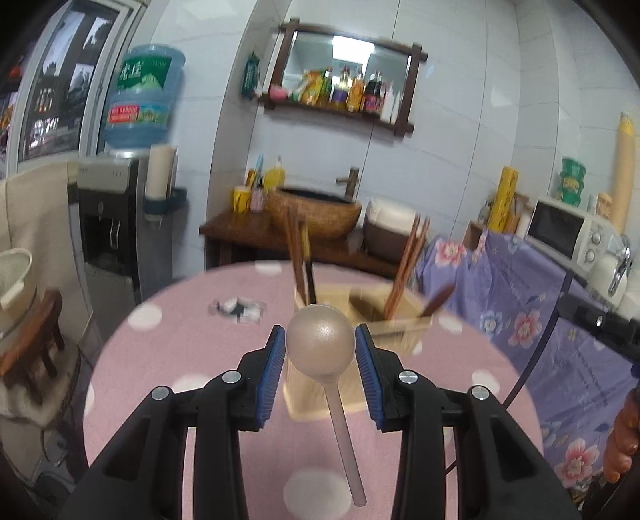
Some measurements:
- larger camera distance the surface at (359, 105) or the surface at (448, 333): The surface at (359, 105).
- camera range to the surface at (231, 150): 911 mm.
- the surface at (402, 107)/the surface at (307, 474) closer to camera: The surface at (307, 474).
